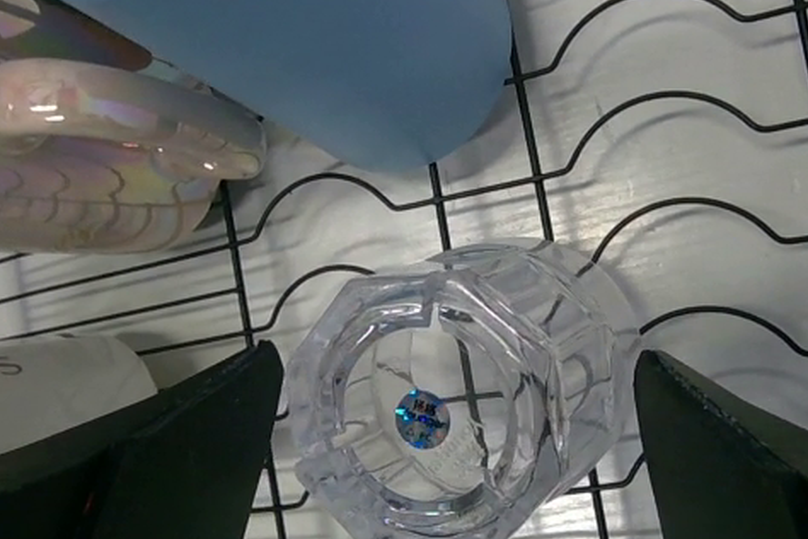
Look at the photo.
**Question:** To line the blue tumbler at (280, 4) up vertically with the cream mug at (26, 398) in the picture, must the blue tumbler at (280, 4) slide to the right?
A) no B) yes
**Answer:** A

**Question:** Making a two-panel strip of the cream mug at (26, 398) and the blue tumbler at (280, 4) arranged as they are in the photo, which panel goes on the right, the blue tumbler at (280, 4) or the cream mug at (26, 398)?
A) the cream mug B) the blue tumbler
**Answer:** B

